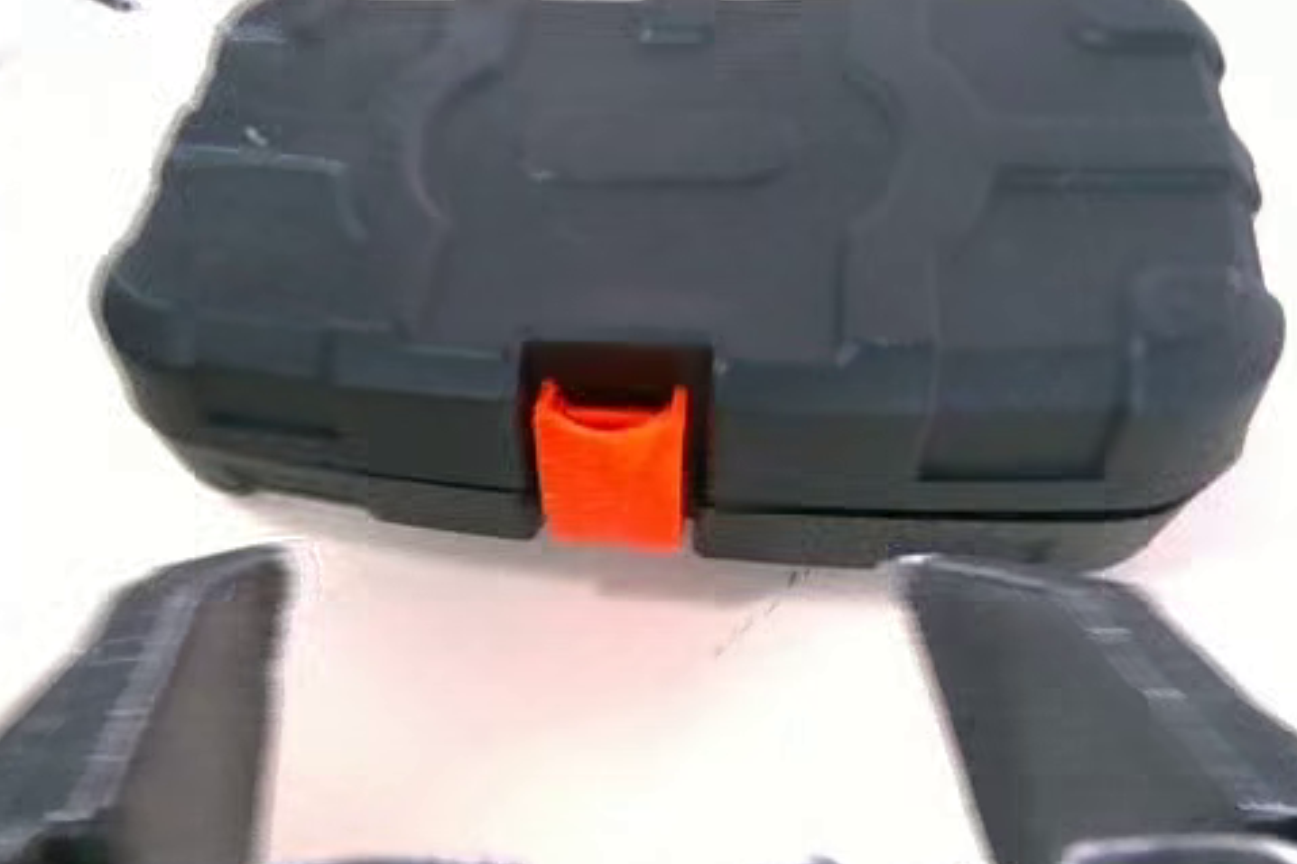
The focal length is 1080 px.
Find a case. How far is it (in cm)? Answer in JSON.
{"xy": [759, 180], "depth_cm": 19.9}
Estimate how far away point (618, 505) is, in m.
0.20
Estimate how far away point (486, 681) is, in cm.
21.6
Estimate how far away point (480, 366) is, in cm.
18.5
